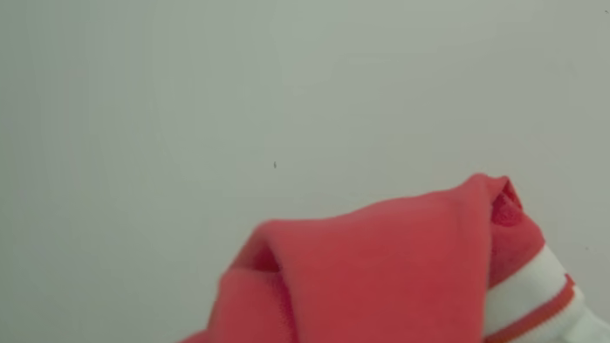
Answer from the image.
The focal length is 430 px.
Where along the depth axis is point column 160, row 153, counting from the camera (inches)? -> 26.0 in.
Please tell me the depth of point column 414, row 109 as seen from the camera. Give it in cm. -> 63.6 cm.
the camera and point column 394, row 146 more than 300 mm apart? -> Yep.
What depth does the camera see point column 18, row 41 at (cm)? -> 65.1 cm.
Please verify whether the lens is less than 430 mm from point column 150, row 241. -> Nope.
